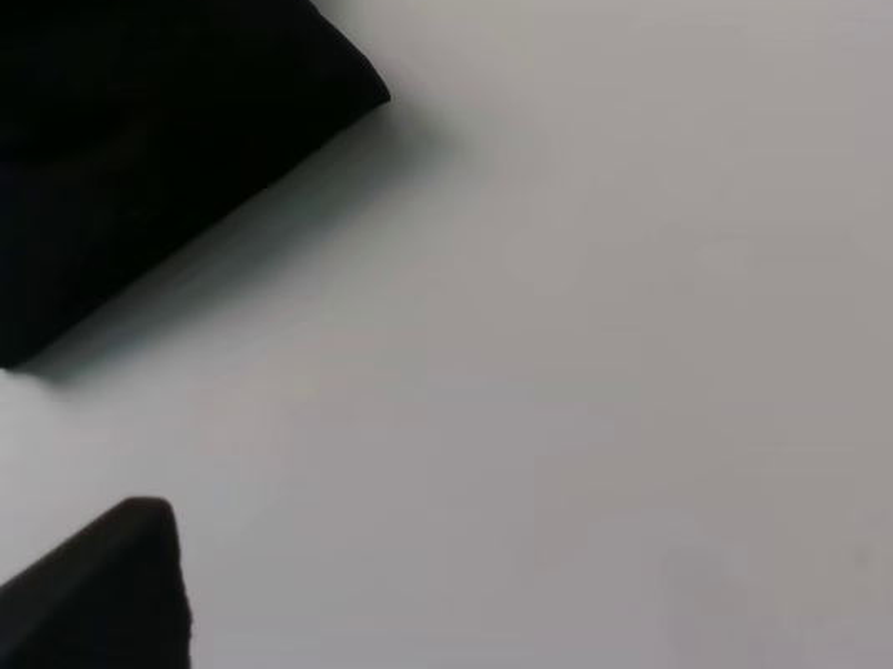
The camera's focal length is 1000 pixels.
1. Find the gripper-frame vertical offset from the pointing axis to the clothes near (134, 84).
That's 0.8cm up, gripper frame.
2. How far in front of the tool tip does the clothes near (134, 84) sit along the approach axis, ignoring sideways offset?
22.1cm more.
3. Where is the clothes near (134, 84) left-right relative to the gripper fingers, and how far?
It's 12.9cm to the left.
